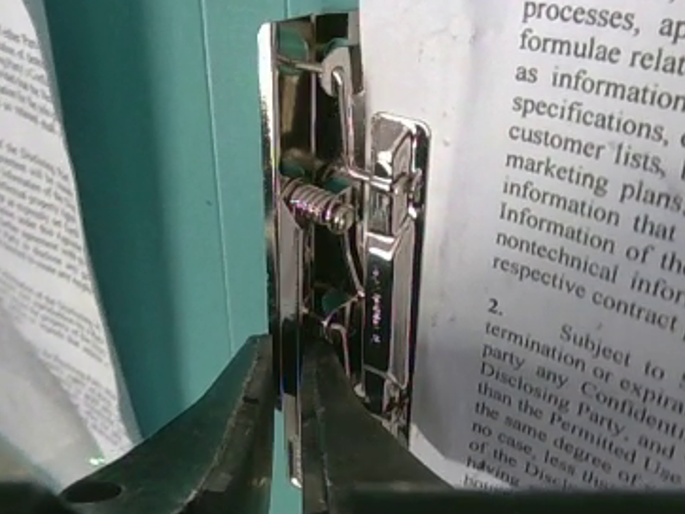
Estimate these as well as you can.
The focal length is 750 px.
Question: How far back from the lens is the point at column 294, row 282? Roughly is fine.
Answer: ~137 mm

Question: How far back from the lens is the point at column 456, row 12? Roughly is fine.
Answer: ~103 mm

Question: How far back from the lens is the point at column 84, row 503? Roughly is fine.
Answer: ~68 mm

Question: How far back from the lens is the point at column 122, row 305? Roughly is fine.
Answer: ~197 mm

